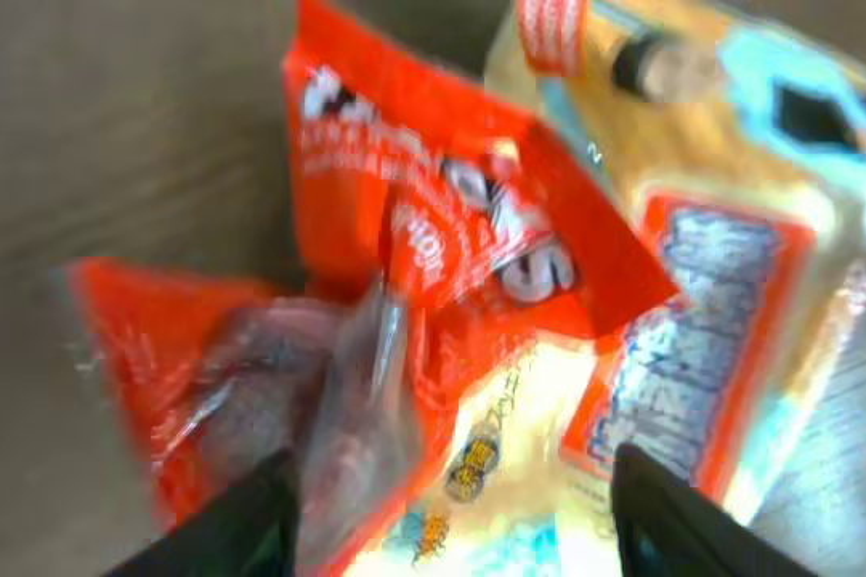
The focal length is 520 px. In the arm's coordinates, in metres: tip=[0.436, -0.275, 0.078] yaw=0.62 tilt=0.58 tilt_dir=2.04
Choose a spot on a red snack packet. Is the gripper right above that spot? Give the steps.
Red snack packet: pixel (425, 274)
Going straight down, the gripper lands at: (433, 418)
Offset right in the image ≈ -0.005 m
Offset up in the image ≈ 0.041 m
Image right, in the arm's axes = (cos(yaw), sin(yaw)) = (cos(0.62), sin(0.62)) = (0.814, 0.581)
Image up, in the arm's axes = (-sin(yaw), cos(yaw)) = (-0.581, 0.814)
Move = offset right × image right + offset up × image up = -0.005 × (0.814, 0.581) + 0.041 × (-0.581, 0.814) = (-0.028, 0.030) m
Goal = tip + move = (0.436, -0.275) + (-0.028, 0.030) = (0.408, -0.245) m
Length of the move = √((-0.028)² + 0.030²) = 0.041 m
Lined up (within 0.02 m)? 0.041 ≥ 0.02, so no
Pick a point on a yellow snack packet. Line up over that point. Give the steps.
Yellow snack packet: pixel (748, 289)
Going straight down, the gripper lands at: (433, 418)
Offset right in the image ≈ 0.081 m
Offset up in the image ≈ 0.039 m
Image right, in the arm's axes = (cos(yaw), sin(yaw)) = (cos(0.62), sin(0.62)) = (0.814, 0.581)
Image up, in the arm's axes = (-sin(yaw), cos(yaw)) = (-0.581, 0.814)
Move = offset right × image right + offset up × image up = 0.081 × (0.814, 0.581) + 0.039 × (-0.581, 0.814) = (0.043, 0.079) m
Goal = tip + move = (0.436, -0.275) + (0.043, 0.079) = (0.479, -0.196) m
Length of the move = √(0.043² + 0.079²) = 0.090 m
Already lined up (within 0.02 m)? 0.090 ≥ 0.02, so no
